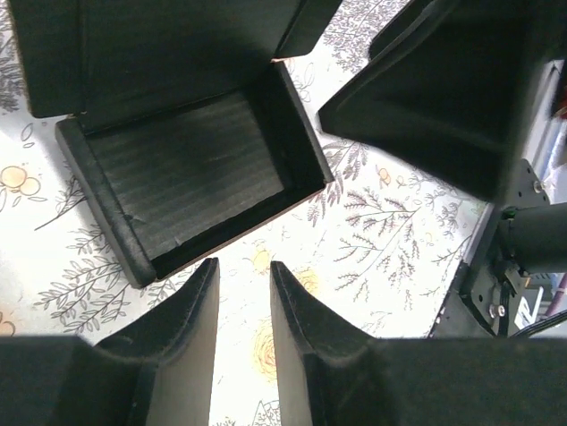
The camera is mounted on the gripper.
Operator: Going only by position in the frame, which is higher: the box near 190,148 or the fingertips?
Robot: The box near 190,148 is higher in the frame.
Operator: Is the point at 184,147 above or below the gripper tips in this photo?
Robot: In the photo, the point at 184,147 is above the gripper tips.
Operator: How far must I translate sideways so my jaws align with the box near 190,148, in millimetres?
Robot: The lateral offset of the box near 190,148 from the gripper fingertips is 32 mm to the left.
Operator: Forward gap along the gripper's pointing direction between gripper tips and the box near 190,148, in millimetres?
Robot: In the pointing direction, the distance still to close between the jaws and the box near 190,148 is 86 mm.
